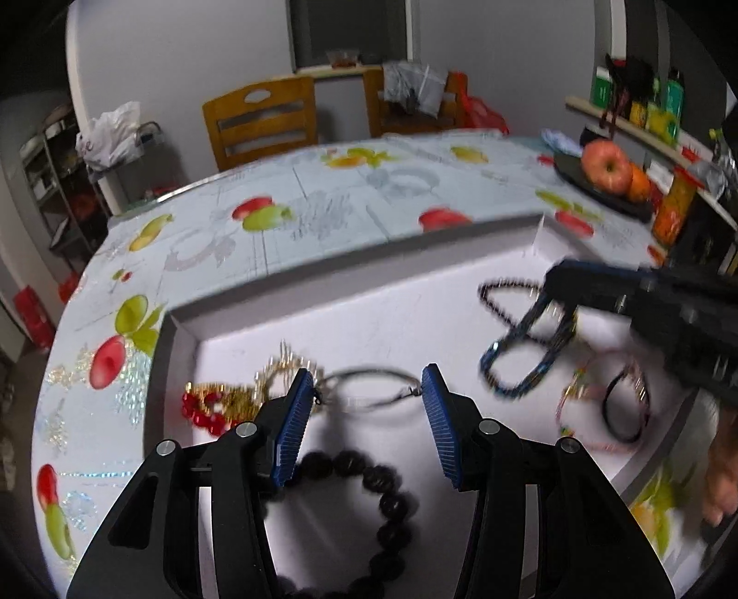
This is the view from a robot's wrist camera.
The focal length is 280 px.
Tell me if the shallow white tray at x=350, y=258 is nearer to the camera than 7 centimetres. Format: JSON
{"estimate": false}
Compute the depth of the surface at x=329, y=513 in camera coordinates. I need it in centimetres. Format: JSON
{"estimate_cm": 10.2}
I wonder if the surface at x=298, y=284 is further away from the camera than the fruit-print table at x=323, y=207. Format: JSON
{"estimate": false}
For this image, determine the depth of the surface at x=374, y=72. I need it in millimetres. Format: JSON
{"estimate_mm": 784}
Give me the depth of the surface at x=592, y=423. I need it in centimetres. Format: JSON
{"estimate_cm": 11.6}
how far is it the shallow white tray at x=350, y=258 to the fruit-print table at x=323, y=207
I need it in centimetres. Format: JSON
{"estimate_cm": 14.1}
